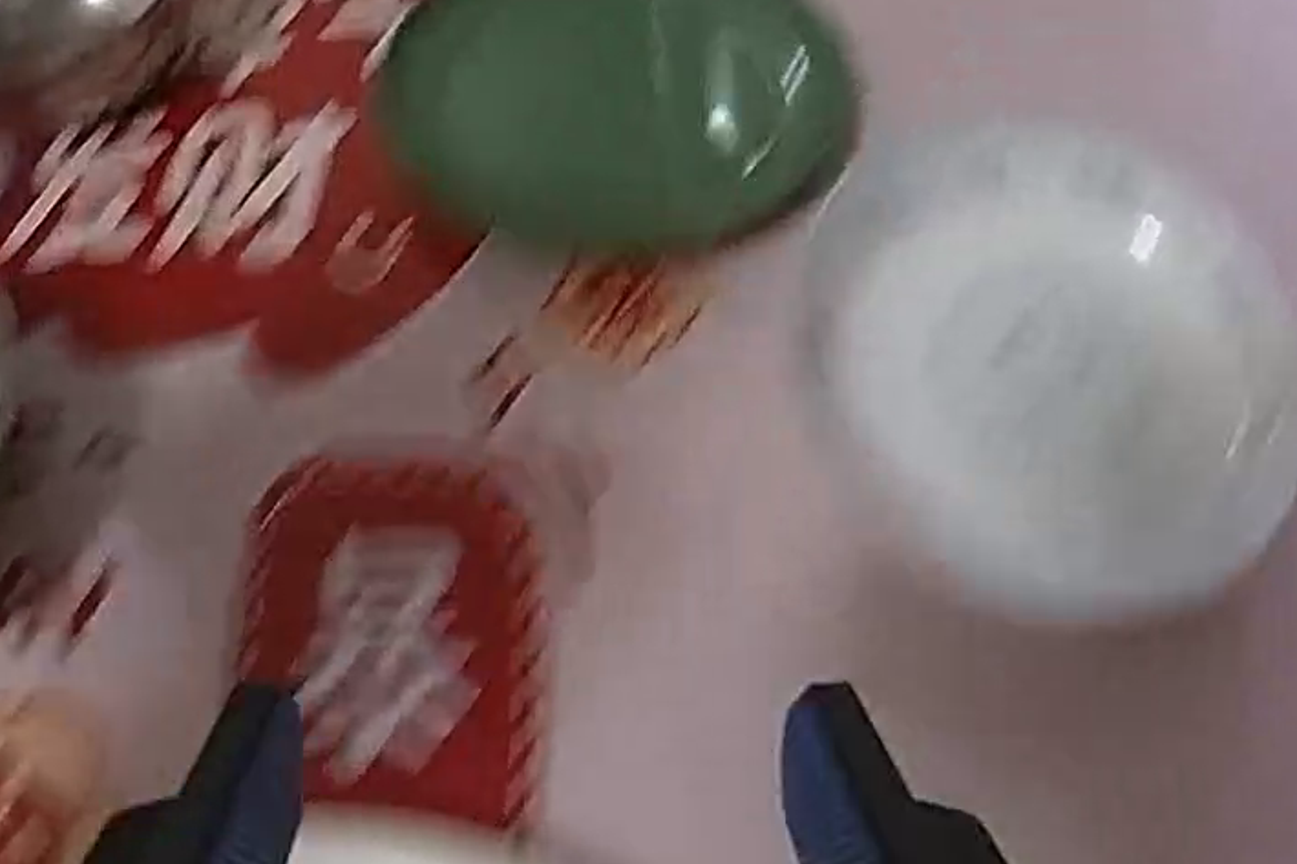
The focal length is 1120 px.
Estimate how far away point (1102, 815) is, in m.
0.273
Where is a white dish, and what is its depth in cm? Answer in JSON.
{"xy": [1060, 366], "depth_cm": 33.6}
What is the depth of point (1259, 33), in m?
0.411
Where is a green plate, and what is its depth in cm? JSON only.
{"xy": [603, 94], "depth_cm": 41.4}
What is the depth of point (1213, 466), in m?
0.308
